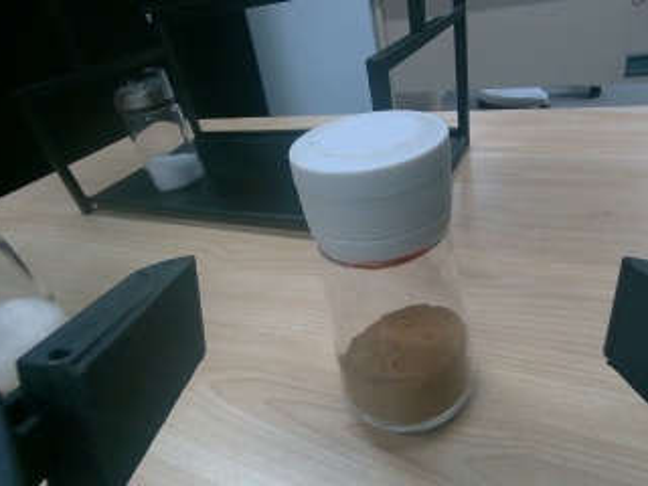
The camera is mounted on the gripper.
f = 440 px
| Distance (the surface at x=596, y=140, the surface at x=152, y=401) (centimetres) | 47.3 |
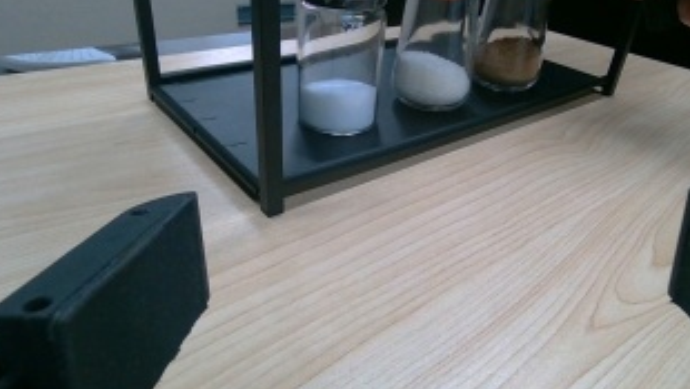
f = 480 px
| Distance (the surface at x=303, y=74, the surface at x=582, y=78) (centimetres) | 33.0 |
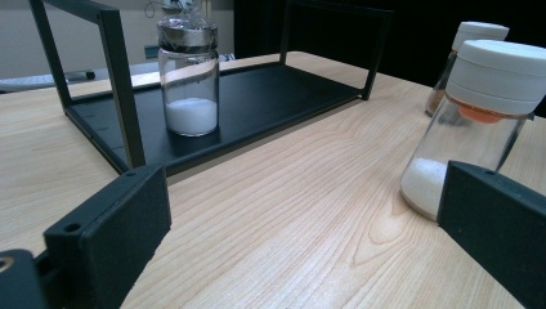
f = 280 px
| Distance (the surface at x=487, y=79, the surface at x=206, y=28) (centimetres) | 21.7 |
